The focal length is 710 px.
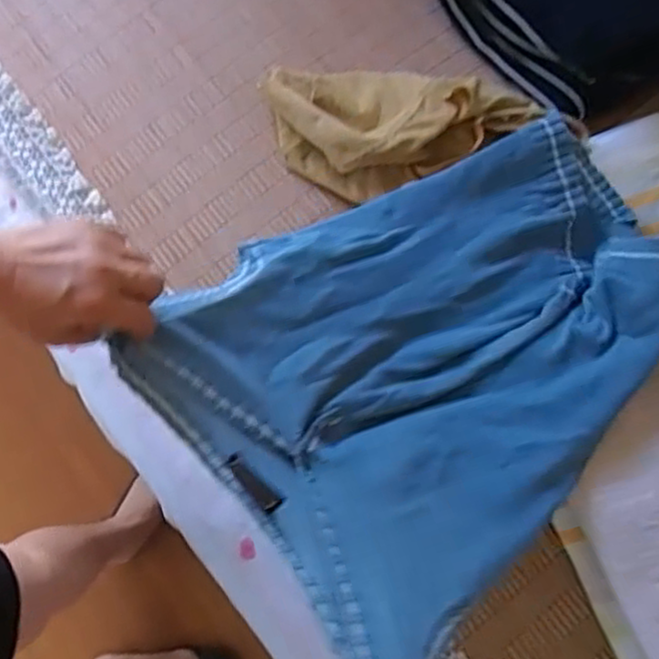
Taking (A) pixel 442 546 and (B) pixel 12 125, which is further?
(B) pixel 12 125

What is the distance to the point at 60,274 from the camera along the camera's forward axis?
410mm

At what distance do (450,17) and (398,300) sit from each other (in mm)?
340

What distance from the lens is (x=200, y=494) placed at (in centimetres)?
68.5

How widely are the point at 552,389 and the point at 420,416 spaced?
115 mm

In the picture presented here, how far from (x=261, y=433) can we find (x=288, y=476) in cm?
3.5

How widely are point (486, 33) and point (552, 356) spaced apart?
0.350m

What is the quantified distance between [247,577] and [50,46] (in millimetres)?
584

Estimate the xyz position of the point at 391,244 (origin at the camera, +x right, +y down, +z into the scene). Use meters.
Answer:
(0.055, -0.078, 0.647)

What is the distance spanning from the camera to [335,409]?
57.1 cm

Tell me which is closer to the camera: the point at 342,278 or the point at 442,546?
the point at 442,546

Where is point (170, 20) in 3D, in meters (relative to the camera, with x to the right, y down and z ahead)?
(-0.173, -0.336, 0.739)

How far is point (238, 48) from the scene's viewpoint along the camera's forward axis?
0.737m

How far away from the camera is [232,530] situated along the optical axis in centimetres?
68.9

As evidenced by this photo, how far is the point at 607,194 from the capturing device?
0.677m

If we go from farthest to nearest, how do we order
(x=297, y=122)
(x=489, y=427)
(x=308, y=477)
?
(x=297, y=122), (x=489, y=427), (x=308, y=477)

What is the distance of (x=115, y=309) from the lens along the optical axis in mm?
429

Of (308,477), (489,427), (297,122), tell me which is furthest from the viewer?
(297,122)

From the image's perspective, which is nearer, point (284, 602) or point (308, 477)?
point (308, 477)

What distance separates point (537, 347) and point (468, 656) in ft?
0.916

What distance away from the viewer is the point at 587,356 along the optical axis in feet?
2.027

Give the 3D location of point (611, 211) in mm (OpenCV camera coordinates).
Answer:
(259, -110, 671)

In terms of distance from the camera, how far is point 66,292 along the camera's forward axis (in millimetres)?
410
